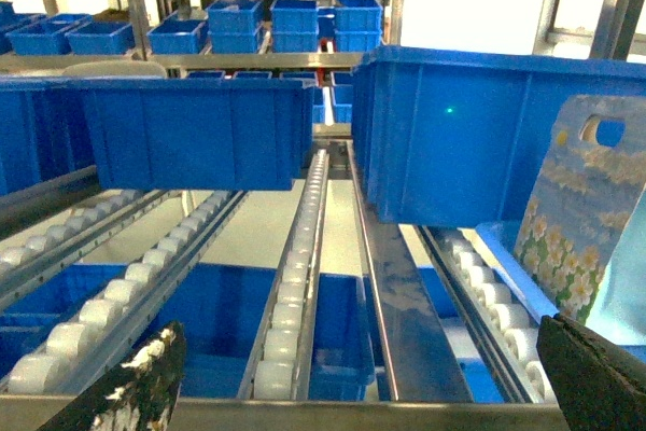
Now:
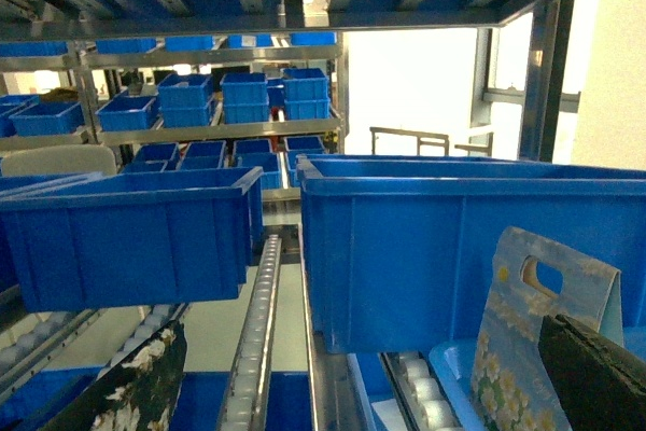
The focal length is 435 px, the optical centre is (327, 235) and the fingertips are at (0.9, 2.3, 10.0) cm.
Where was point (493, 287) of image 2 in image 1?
[549, 154]
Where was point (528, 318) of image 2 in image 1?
[583, 171]
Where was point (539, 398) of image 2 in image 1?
[585, 238]
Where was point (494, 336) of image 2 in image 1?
[544, 200]
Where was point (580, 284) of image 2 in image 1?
[644, 124]
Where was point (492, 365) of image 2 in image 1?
[539, 226]
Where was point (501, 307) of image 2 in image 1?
[555, 171]
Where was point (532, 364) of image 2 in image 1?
[582, 213]
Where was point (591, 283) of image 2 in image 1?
out of view
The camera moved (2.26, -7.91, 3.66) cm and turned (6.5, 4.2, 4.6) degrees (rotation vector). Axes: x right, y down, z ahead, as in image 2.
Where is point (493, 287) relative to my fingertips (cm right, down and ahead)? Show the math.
Match in image 1: (549, 154)
Lens distortion: small
Without the rotation = (549, 154) rotated by (-6.5, -4.2, -4.6) degrees = (502, 191)
Parallax in y = 191 − 287 = -96 px
Pixels from centre = 191 − 235 = -44 px
Depth = (focal length × move down − pixels from centre × move ahead) / parallax = (435 × (-7.91) − (-44) × 3.66) / (-96) = (-3440.85 − (-161.04)) / (-96) = -3279.81 / (-96) = 34.2 cm
Right of the camera = (x − centre x) × depth / focal length = (493 − 327) × 34.2 / 435 = 13.1 cm
Down from the camera = (y − centre y) × depth / focal length = (287 − 235) × 34.2 / 435 = 4.1 cm
Offset = (right, down, depth) − fingertips = (13.1, 4.1, 34.2) − (0.9, 2.3, 10.0) = (12.2, 1.8, 24.2) cm
Between the fingers? no
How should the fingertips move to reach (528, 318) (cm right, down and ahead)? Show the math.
Match in image 1: (583, 171)
Lens distortion: small
Without the rotation = (583, 171) rotated by (-6.5, -4.2, -4.6) degrees = (535, 204)
Parallax in y = 204 − 318 = -114 px
Pixels from centre = 204 − 235 = -31 px
Depth = (focal length × move down − pixels from centre × move ahead) / parallax = (435 × (-7.91) − (-31) × 3.66) / (-114) = (-3440.85 − (-113.46)) / (-114) = -3327.39 / (-114) = 29.2 cm
Right of the camera = (x − centre x) × depth / focal length = (528 − 327) × 29.2 / 435 = 13.5 cm
Down from the camera = (y − centre y) × depth / focal length = (318 − 235) × 29.2 / 435 = 5.6 cm
Offset = (right, down, depth) − fingertips = (13.5, 5.6, 29.2) − (0.9, 2.3, 10.0) = (12.6, 3.3, 19.2) cm
Between the fingers? no
